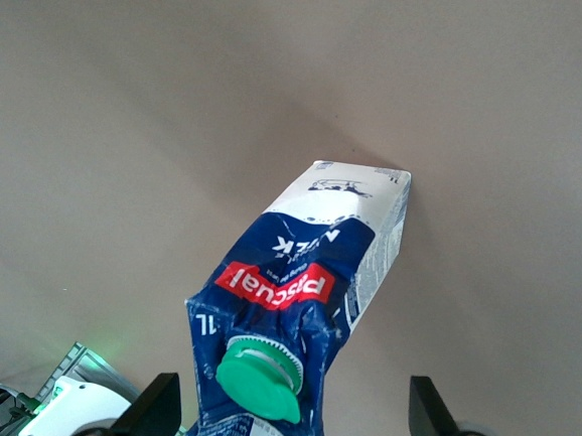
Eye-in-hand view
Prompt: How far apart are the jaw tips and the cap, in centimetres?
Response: I estimate 3.9 cm.

